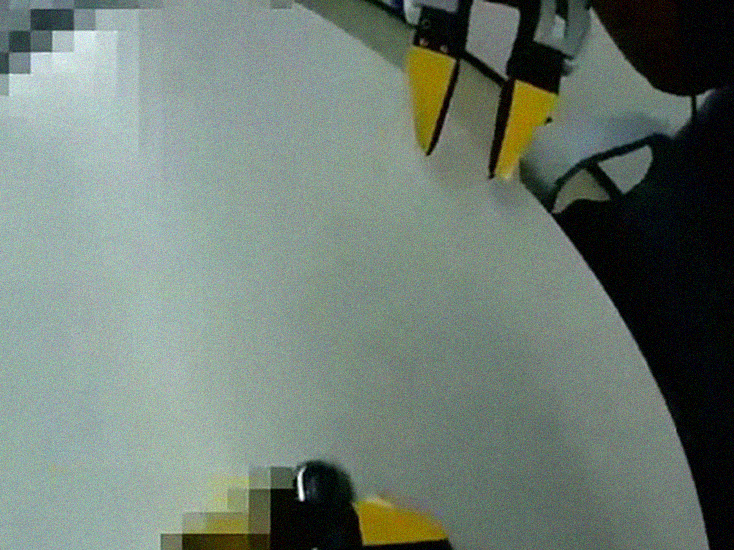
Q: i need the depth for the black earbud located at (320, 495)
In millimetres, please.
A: It's 109 mm away.
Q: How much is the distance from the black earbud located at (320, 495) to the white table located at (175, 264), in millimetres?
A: About 118 mm, straight-line.
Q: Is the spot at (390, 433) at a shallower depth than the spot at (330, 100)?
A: yes
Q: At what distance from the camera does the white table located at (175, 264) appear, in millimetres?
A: The camera is 159 mm from the white table located at (175, 264).
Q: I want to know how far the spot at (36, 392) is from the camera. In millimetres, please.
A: The depth is 123 mm.
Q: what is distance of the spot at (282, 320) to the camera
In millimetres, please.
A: The depth is 150 mm.
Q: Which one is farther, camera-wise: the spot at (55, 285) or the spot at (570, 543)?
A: The spot at (55, 285), I'd say.
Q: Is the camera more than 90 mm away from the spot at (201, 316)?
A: yes
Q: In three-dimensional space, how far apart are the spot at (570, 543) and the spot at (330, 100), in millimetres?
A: About 264 mm, straight-line.
